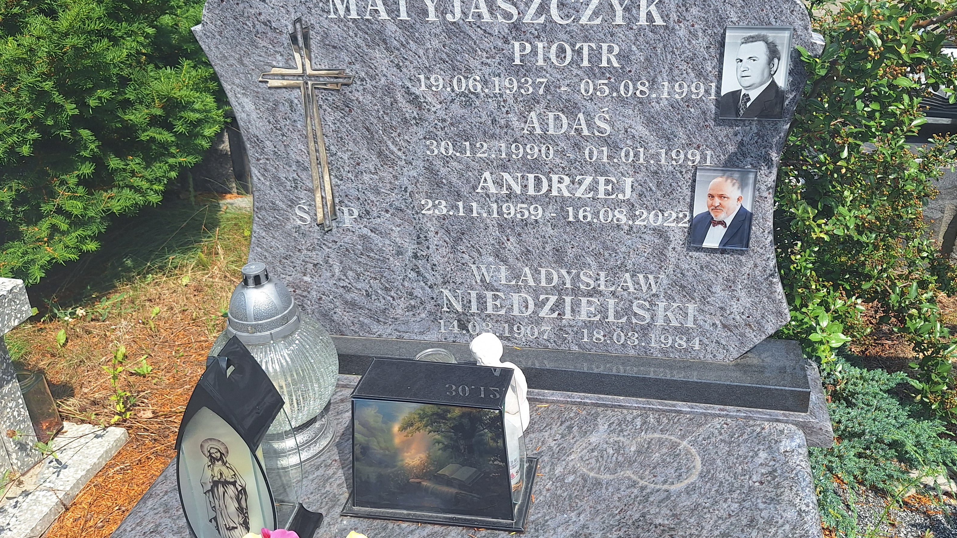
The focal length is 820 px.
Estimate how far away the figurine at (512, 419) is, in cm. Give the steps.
Endpoints: (478, 335), (522, 487)
Real span ≈ 27.1 cm
Span in the image = √((522 - 478)² + (487 - 335)²) = 158 px
Distance = focal length × real span / span in the image = 820 × 27.1 / 158 = 140.6 cm
